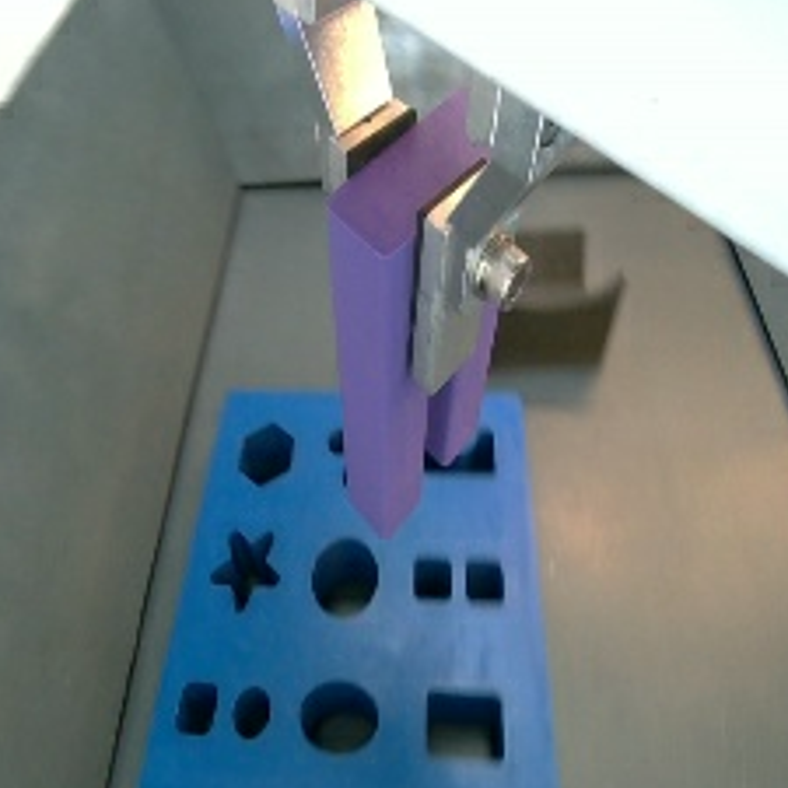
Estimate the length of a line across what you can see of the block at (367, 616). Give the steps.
True span: about 22.5 cm
Edges: (182, 600), (542, 632)
Span in the image = sqrt((542 - 182)^2 + (632 - 600)^2) = 361 px
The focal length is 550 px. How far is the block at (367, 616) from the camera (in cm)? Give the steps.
Distance = focal length * true span / span in the image = 550 * 22.5 / 361 = 34.3 cm
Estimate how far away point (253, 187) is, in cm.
64.8
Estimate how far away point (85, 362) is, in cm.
42.5
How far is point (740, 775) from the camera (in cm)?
32.8
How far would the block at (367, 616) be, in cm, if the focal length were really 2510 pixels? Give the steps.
Distance = focal length * true span / span in the image = 2510 * 22.5 / 361 = 156.4 cm
